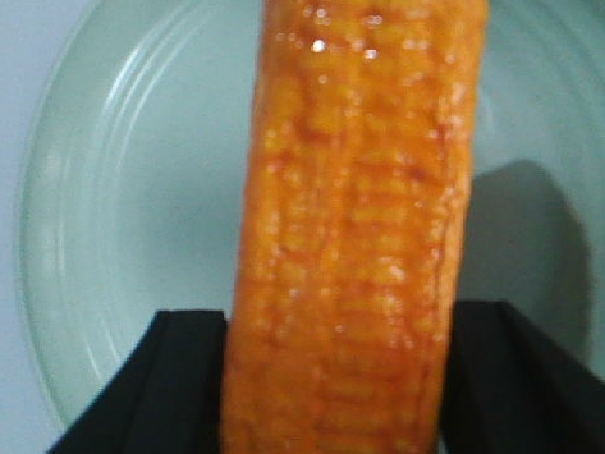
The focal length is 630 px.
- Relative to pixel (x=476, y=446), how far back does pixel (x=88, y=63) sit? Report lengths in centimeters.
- Around 12.6 cm, I think.
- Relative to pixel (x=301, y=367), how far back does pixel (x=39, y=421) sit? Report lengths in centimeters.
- Around 15.8 cm, I think.
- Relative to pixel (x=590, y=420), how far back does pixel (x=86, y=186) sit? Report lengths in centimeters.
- Around 14.2 cm, I think.
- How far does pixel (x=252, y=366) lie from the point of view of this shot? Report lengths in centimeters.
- The camera is 9.3 cm from pixel (x=252, y=366).
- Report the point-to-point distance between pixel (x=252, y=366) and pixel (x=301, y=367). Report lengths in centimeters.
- Best guess: 0.7 cm.
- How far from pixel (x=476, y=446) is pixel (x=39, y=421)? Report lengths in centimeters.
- Roughly 20.9 cm in a straight line.
